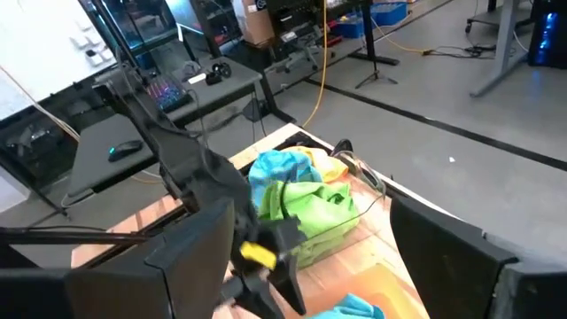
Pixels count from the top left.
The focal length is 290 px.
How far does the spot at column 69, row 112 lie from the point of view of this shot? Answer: About 2.63 m.
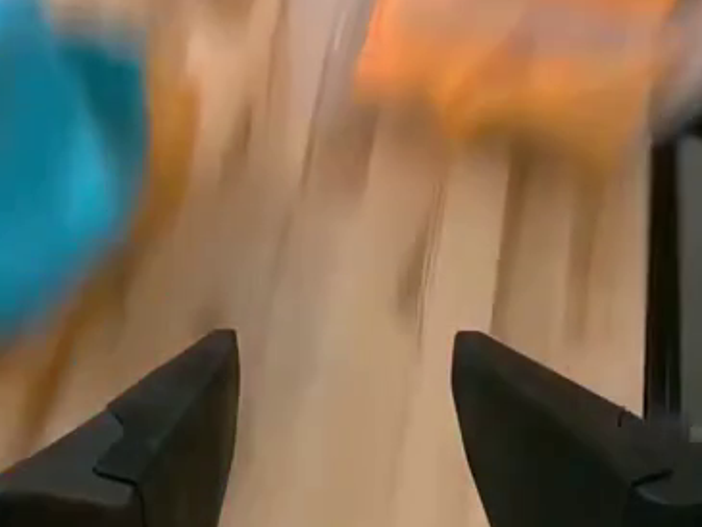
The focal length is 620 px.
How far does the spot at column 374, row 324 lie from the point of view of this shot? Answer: About 0.36 m.
